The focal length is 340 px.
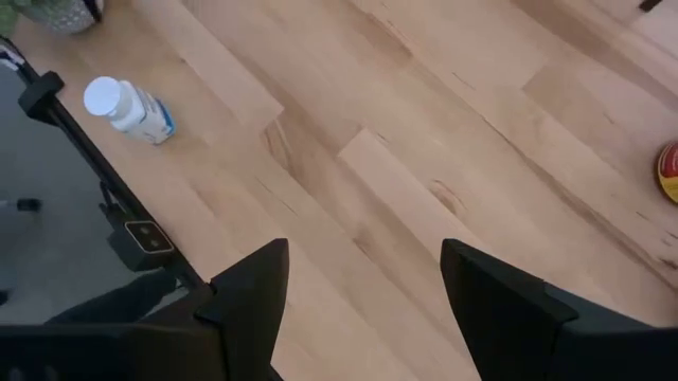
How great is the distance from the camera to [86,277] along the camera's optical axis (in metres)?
1.29

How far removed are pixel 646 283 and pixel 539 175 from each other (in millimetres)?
133

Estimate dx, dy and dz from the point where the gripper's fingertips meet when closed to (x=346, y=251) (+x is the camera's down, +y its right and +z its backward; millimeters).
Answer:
(43, 0, -246)

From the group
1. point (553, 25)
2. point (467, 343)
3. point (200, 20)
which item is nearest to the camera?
point (467, 343)

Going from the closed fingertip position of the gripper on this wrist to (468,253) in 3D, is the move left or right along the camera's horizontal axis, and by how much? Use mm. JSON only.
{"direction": "right", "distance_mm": 25}

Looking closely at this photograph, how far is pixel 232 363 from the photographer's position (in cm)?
6.3

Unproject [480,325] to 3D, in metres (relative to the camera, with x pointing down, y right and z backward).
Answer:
(0.033, 0.035, -0.083)

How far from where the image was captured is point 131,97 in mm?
338

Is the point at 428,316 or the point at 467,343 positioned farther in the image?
the point at 428,316

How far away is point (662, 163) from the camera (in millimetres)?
312

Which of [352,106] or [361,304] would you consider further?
[352,106]

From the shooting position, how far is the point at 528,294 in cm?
6.8

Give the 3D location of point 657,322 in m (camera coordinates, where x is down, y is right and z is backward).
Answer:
(0.118, 0.290, -0.308)

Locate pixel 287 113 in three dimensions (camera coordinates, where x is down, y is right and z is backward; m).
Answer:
(-0.088, -0.055, -0.384)

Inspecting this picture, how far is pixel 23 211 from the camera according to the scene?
53.43 inches

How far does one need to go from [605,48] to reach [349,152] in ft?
0.92

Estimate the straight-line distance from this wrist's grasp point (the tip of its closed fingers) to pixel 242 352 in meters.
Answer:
0.05

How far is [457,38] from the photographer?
366mm

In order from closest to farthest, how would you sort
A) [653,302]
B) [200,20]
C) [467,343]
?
[467,343] < [653,302] < [200,20]

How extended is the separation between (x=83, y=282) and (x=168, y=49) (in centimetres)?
126.5

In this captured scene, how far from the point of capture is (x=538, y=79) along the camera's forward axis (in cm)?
34.9

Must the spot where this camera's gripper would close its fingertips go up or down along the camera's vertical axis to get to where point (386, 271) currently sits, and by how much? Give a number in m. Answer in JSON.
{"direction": "down", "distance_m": 0.062}

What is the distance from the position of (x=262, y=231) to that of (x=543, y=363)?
0.33 metres

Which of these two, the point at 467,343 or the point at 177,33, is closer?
the point at 467,343

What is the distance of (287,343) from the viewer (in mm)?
352

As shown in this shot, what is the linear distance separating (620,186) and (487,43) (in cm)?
19.2
